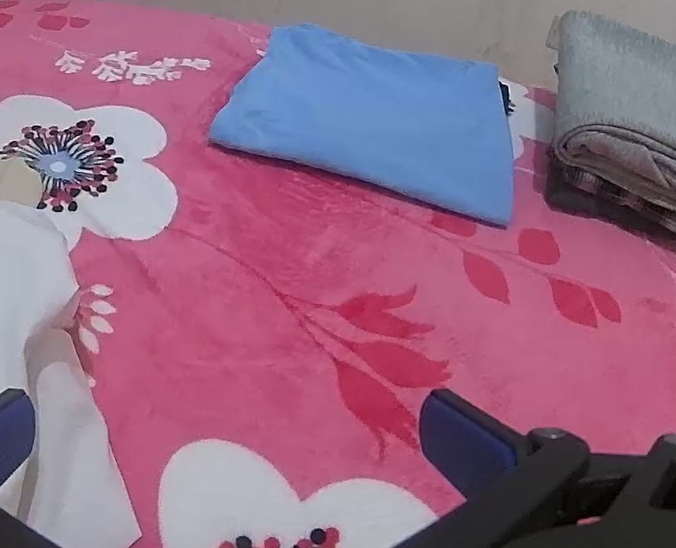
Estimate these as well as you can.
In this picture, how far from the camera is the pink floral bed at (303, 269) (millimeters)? approx. 450 mm
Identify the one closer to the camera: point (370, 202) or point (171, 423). point (171, 423)
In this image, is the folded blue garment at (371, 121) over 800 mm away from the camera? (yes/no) no
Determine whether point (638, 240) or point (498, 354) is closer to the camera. point (498, 354)
